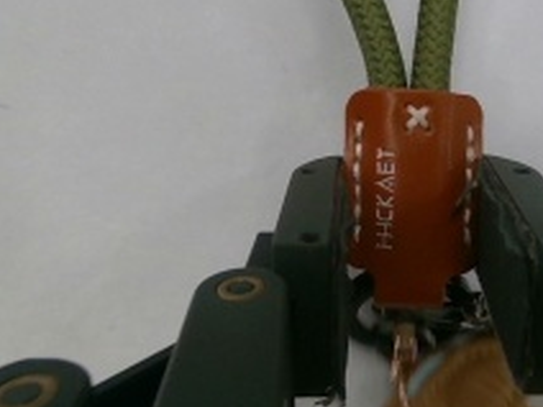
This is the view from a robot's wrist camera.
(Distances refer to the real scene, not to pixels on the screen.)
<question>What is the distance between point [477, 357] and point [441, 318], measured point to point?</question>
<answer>About 1.0 cm</answer>
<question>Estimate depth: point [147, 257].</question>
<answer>About 13.1 cm</answer>
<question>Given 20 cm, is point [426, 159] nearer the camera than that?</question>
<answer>Yes</answer>
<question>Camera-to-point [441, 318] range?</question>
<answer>About 9.7 cm</answer>
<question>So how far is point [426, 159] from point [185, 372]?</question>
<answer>About 5.4 cm</answer>
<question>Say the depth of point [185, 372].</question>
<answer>About 6.3 cm</answer>
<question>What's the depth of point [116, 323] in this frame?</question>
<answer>About 13.3 cm</answer>
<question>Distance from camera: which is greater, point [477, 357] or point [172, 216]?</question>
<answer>Point [172, 216]</answer>
